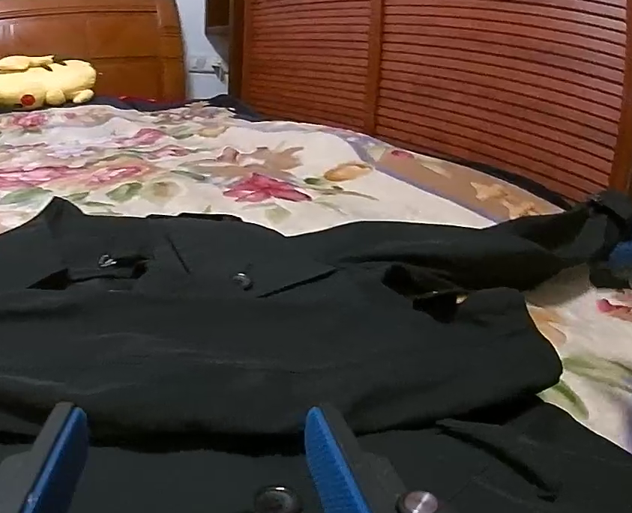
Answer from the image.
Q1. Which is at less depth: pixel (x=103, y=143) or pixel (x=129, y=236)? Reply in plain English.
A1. Pixel (x=129, y=236) is closest.

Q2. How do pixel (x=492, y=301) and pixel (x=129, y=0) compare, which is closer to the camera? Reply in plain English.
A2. Pixel (x=492, y=301), by the look of it.

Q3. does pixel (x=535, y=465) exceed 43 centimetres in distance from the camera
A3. Nope

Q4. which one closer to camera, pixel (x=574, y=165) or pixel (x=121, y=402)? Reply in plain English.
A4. I'd say pixel (x=121, y=402).

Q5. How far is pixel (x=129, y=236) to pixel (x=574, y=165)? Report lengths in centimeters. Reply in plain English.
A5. Close to 82.4 centimetres.

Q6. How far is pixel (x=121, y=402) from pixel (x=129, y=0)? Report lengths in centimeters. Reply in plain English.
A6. They're about 194.3 centimetres apart.

